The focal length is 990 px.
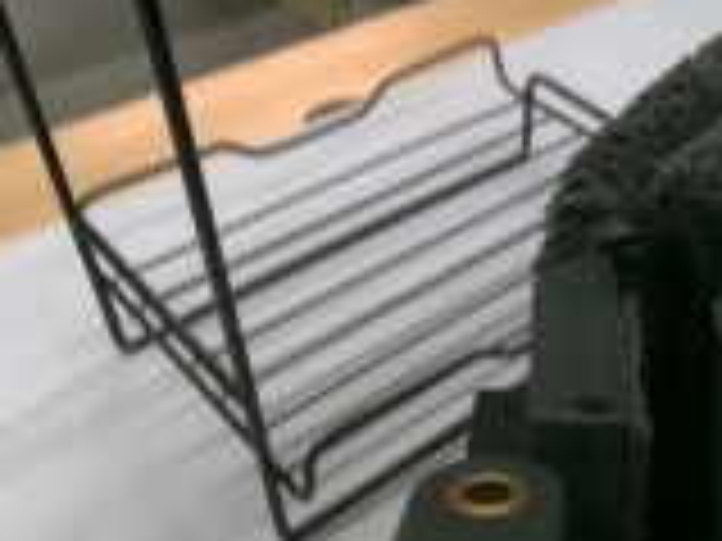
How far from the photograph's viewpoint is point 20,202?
482 millimetres

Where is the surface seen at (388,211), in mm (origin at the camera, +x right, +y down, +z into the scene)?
(13, -25, 433)

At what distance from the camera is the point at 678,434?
0.093 meters

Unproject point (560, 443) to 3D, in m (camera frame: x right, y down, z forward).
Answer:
(0.015, 0.013, 0.074)

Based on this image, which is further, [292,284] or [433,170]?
[433,170]

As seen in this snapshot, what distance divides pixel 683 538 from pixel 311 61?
0.490 metres

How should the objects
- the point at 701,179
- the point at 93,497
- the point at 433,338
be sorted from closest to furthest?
the point at 701,179 < the point at 93,497 < the point at 433,338

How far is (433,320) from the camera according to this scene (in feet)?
1.254

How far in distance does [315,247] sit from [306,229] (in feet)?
0.041

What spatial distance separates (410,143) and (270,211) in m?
0.078

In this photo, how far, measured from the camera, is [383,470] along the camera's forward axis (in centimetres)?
32.7

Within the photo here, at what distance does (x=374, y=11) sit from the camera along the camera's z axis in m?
1.831

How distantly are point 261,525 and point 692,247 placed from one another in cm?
24.5

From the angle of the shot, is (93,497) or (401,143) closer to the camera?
(93,497)

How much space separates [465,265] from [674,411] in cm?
31.1

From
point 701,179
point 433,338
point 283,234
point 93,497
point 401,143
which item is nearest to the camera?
point 701,179

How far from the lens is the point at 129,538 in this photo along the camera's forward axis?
0.318 metres

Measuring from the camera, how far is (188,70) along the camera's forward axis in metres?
1.730

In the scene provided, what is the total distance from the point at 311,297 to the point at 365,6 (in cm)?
150.6

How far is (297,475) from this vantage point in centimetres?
33.0

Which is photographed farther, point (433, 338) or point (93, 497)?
point (433, 338)

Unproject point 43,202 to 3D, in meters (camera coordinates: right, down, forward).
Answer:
(-0.139, -0.030, 0.481)

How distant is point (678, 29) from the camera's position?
54.8 cm
